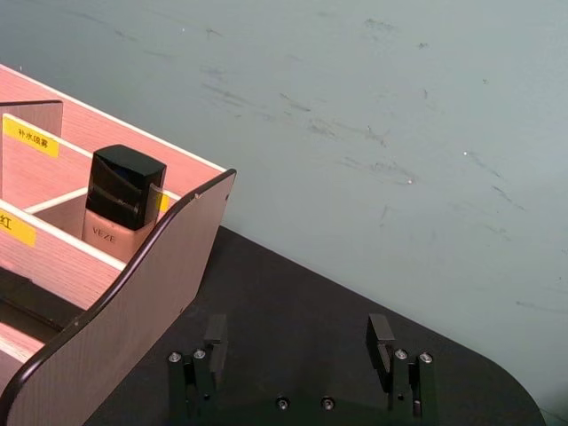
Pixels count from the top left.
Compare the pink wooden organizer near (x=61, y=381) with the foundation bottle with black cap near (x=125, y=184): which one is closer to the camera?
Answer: The pink wooden organizer.
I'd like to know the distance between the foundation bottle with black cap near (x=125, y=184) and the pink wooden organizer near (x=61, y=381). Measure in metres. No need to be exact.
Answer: 0.11 meters.
